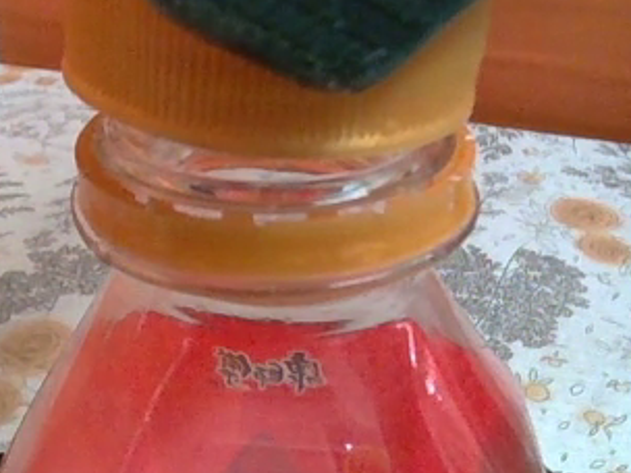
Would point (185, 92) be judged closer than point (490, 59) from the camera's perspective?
Yes

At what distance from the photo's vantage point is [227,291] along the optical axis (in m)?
0.07

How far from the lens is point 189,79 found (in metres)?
0.06

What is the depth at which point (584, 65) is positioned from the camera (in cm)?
63.4

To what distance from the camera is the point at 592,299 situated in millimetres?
423

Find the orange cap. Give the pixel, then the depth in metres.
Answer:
[227,79], 0.063 metres

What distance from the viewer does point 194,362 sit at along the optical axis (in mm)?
75

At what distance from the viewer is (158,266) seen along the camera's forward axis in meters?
0.07

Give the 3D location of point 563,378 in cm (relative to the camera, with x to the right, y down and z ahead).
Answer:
(10.7, 6.2, 36.8)

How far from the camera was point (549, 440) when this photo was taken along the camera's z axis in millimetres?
334

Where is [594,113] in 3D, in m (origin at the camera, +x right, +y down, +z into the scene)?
(0.214, -0.096, 0.649)

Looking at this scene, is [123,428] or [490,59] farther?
[490,59]

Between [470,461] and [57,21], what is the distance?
757 mm

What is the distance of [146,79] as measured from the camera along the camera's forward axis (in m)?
0.07

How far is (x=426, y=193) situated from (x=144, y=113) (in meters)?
0.03

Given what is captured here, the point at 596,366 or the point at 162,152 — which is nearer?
the point at 162,152
